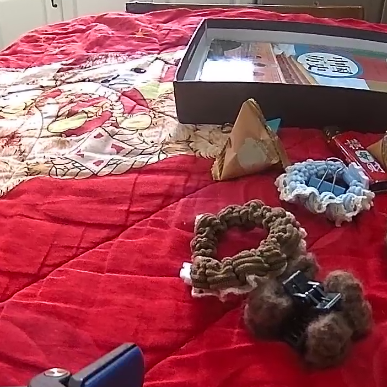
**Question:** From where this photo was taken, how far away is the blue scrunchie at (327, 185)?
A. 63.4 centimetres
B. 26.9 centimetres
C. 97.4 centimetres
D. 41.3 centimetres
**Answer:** B. 26.9 centimetres

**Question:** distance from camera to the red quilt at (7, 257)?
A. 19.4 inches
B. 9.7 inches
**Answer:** B. 9.7 inches

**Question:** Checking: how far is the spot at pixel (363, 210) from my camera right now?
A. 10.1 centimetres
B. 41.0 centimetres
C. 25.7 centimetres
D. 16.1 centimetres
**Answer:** C. 25.7 centimetres

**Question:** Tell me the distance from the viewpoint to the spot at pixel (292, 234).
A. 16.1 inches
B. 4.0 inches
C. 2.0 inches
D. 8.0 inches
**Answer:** D. 8.0 inches

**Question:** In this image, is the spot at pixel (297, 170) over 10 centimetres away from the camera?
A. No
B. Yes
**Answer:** B. Yes

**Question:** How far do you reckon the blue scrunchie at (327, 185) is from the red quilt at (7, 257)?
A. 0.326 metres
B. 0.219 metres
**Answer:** B. 0.219 metres

